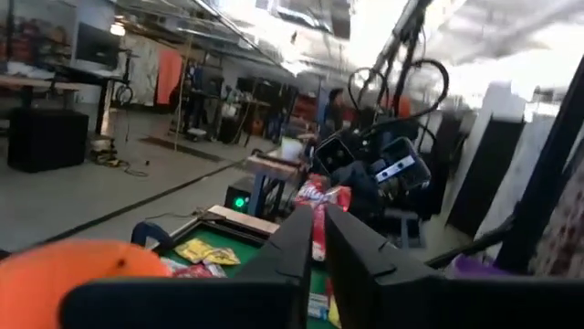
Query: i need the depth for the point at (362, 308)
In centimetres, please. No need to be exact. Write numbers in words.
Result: Seven centimetres.
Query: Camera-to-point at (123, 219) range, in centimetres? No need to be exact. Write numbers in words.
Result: Two hundred forty-nine centimetres.
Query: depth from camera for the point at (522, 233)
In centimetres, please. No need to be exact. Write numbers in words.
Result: Sixty-five centimetres.
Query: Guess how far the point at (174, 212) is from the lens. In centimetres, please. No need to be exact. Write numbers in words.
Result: Two hundred eighty-four centimetres.
